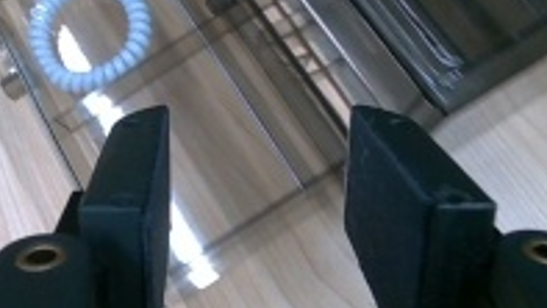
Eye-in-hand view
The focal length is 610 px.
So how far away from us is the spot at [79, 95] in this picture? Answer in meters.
0.258 m.
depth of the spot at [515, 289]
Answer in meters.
0.070 m from the camera.
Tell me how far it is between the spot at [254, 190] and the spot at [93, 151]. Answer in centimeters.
~7.1 cm
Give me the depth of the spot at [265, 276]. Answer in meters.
The spot at [265, 276] sits about 0.245 m away.
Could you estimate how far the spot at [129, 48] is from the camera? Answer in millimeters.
Roughly 231 mm from the viewpoint.
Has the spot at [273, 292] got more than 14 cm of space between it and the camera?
yes
